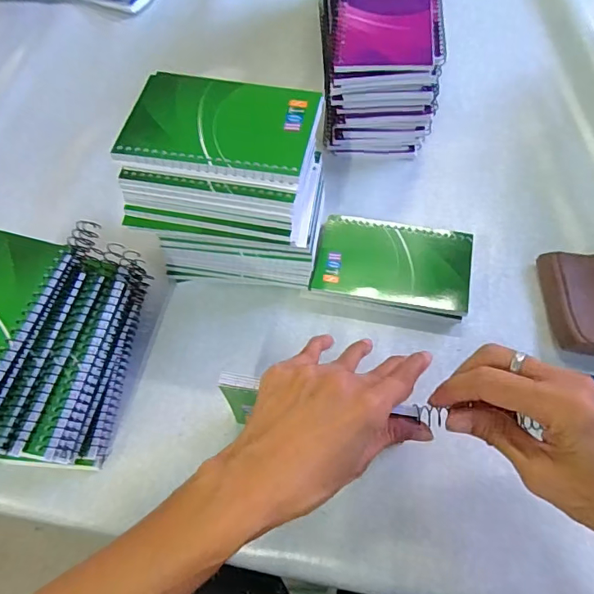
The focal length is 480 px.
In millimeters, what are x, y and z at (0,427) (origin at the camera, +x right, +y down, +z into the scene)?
(-179, 79, 289)

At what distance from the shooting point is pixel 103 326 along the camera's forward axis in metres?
0.34

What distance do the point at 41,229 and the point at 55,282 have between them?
194 millimetres

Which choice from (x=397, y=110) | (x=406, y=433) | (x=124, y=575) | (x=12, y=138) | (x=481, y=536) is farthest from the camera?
(x=12, y=138)

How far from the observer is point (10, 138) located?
542mm

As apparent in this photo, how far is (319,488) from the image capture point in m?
0.25

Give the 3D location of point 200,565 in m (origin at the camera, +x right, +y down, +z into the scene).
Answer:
(-0.049, 0.136, 0.242)

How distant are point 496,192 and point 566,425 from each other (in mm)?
286

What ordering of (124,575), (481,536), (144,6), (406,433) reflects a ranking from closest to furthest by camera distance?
(124,575), (406,433), (481,536), (144,6)

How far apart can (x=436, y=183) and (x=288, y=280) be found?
18.7 cm

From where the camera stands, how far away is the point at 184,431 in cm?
37.9

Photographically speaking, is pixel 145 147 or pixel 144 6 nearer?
pixel 145 147

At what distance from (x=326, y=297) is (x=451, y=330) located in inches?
4.25

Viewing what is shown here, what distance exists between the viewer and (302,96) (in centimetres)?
34.0

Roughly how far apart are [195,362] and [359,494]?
0.17 meters

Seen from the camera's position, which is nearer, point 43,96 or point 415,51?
point 415,51

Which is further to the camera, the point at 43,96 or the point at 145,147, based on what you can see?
the point at 43,96

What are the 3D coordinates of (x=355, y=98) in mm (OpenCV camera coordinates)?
(53, -181, 438)

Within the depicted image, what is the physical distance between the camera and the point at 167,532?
0.25 metres

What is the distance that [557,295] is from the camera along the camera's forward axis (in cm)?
39.8

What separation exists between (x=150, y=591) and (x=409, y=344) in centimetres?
25.5

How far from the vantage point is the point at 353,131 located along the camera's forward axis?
47.2 cm

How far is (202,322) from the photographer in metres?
0.42
